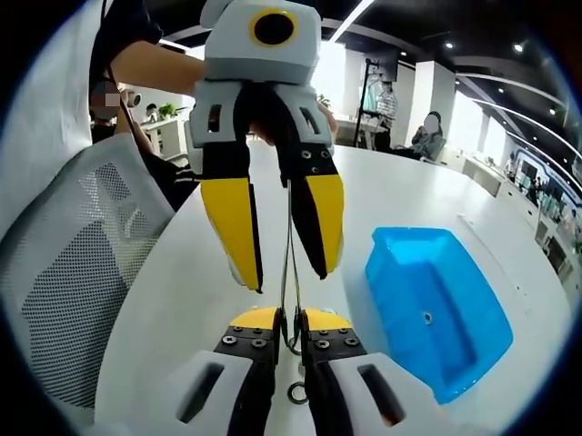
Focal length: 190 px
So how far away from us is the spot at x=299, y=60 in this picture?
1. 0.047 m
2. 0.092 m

2

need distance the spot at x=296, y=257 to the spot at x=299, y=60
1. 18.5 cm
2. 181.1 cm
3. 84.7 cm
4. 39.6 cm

1

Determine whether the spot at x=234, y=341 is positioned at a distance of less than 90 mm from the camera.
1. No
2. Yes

2

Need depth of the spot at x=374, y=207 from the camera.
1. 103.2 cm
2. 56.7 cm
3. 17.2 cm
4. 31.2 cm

4

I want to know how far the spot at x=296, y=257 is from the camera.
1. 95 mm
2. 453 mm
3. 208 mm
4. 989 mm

3

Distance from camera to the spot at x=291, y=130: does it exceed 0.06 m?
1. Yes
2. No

1

